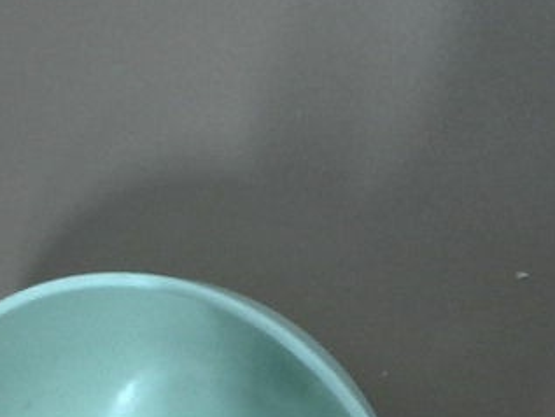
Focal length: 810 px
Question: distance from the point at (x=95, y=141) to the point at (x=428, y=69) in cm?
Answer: 9.8 cm.

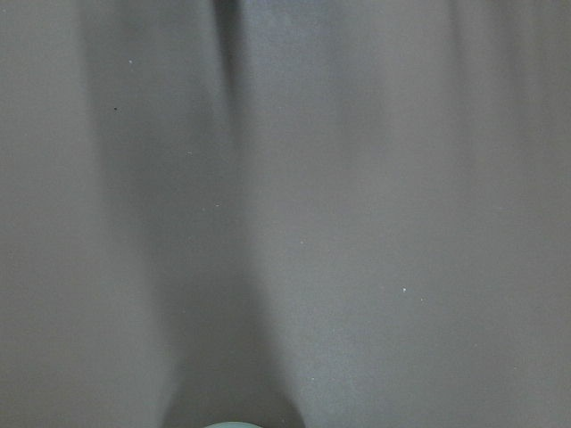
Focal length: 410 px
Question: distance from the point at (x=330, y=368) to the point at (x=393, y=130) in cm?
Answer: 22.1 cm.

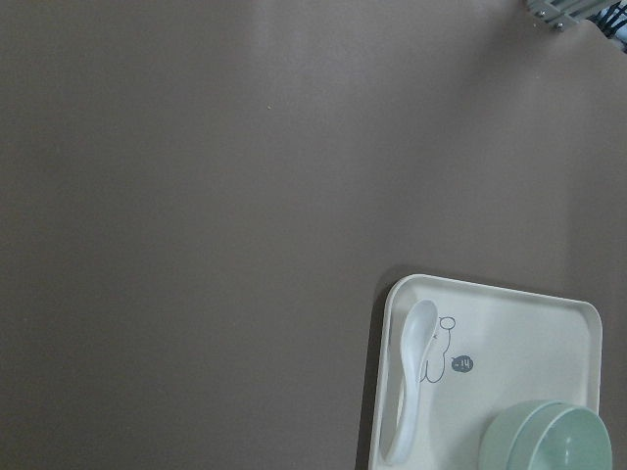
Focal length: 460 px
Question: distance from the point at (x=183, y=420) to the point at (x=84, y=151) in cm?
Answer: 20.0 cm.

